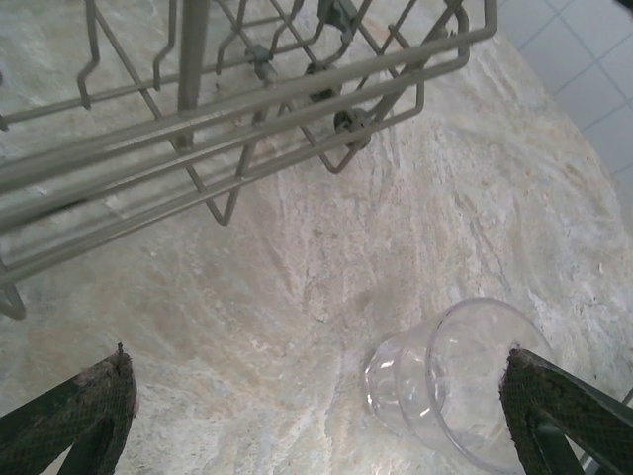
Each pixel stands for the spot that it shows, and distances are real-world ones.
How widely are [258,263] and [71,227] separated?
0.385 feet

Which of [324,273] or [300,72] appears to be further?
[300,72]

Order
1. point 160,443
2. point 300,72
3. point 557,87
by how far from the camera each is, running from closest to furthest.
point 160,443
point 300,72
point 557,87

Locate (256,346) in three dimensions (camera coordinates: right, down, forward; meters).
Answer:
(-0.037, 0.068, 0.246)

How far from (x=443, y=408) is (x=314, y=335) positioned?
10.5cm

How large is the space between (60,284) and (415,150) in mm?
294

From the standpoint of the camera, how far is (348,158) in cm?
31.6

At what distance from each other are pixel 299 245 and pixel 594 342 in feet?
0.92

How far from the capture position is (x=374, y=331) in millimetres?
276

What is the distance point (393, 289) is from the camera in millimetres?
293

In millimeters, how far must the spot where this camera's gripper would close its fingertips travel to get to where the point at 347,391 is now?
174

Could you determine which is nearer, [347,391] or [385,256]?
[347,391]

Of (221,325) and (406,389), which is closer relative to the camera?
(406,389)

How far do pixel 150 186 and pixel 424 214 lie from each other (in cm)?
21.6

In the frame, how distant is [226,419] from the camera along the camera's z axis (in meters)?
0.23

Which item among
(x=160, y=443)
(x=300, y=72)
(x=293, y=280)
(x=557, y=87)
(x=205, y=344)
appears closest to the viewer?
(x=160, y=443)

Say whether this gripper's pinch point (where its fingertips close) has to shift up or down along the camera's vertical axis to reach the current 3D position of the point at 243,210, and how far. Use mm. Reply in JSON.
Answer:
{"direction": "up", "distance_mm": 54}

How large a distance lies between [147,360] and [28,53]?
0.749 feet

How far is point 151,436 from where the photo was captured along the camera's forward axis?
210 millimetres

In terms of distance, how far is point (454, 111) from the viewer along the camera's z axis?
392 millimetres

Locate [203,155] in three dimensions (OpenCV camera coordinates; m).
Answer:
(-0.038, -0.028, 0.130)

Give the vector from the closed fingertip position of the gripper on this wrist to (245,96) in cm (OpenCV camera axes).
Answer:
(-2.3, -7.6, 2.2)

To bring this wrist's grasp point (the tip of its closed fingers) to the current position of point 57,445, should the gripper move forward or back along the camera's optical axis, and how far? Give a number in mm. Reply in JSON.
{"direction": "back", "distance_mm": 28}

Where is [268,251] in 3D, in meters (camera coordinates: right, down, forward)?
(-0.033, 0.009, 0.272)

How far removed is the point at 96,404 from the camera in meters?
0.08

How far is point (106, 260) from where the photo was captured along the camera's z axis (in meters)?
0.23

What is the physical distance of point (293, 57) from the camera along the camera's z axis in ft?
1.14
